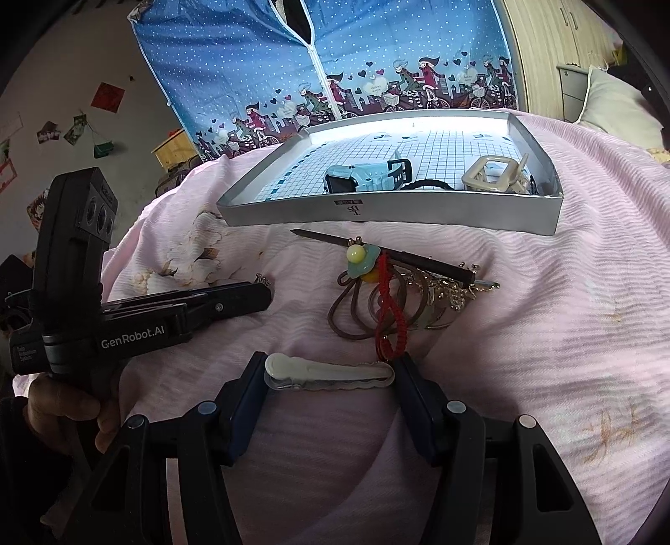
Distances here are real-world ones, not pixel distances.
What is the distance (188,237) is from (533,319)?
0.335 metres

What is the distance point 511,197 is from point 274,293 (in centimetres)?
17.3

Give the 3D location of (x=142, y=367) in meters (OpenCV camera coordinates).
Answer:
(-0.131, 0.052, 0.138)

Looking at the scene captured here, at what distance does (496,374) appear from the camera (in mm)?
85

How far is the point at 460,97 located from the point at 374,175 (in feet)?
2.993

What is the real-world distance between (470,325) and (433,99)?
99.2 centimetres

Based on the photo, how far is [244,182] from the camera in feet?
1.034

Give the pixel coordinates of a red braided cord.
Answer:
(390, 310)

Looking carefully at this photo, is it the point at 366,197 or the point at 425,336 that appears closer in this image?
the point at 425,336

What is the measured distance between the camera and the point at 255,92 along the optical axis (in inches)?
31.14

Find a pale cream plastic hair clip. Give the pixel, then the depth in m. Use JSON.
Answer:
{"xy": [329, 373], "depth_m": 0.101}

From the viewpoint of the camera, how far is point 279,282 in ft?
0.605

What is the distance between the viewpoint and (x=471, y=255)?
0.139 metres

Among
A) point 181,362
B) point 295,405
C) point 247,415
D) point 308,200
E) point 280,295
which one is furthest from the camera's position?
point 308,200

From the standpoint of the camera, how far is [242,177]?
313 mm

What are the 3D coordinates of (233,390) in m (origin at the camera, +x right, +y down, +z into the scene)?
(-0.034, 0.035, 0.082)

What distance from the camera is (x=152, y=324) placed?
0.090 meters

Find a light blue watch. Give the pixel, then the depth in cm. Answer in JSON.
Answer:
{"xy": [356, 178], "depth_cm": 18.3}

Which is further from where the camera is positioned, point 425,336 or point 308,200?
point 308,200

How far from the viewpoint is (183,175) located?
1125mm
